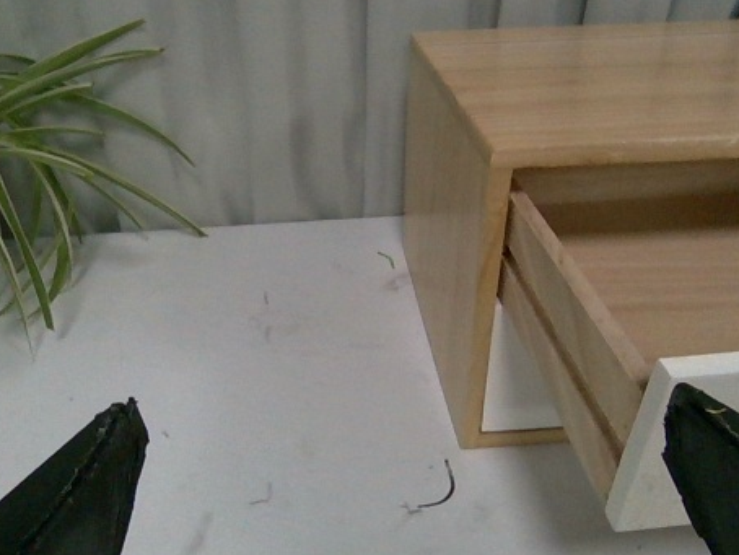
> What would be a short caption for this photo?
Wooden cabinet with an open drawer
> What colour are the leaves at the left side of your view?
The leaves are green with paler edges.
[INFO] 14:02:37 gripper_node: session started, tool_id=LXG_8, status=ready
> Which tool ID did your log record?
The log recorded the tool ID LXG_8.
> I want to know how far the spot at pixel (284, 298) is from the camera.
0.557 metres
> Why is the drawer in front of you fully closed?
It isn't; it's pulled open.
> the depth at the plain white panel at (516, 393)?
0.396 metres
> For this photo, is the spot at pixel (692, 485) or the spot at pixel (231, 340) closer to the camera?
the spot at pixel (692, 485)
> Am I right that the spot at pixel (134, 463) is closer to the camera than the spot at pixel (371, 90), or not? Answer yes or no.
yes
